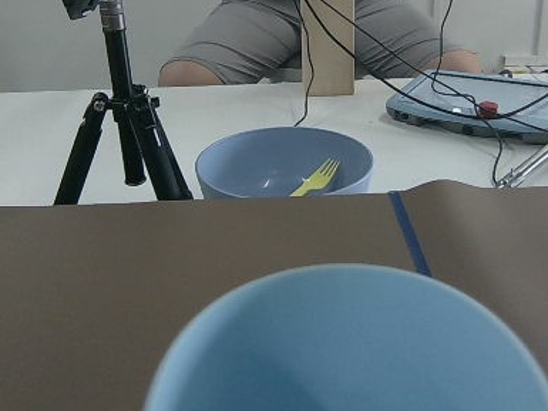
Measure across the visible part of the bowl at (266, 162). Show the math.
Real span ≈ 19.5 cm
Edges: (195, 163), (371, 159)
Span in pixels = √((371 − 195)² + (163 − 159)²) = 176 px
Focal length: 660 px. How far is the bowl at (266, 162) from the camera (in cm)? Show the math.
Depth = focal length × real span ÷ span in pixels = 660 × 19.5 ÷ 176 = 73.1 cm
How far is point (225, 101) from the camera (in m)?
1.20
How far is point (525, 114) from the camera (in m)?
1.02
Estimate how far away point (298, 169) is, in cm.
79.8
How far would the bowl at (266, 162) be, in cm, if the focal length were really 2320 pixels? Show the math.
Depth = focal length × real span ÷ span in pixels = 2320 × 19.5 ÷ 176 = 257.0 cm
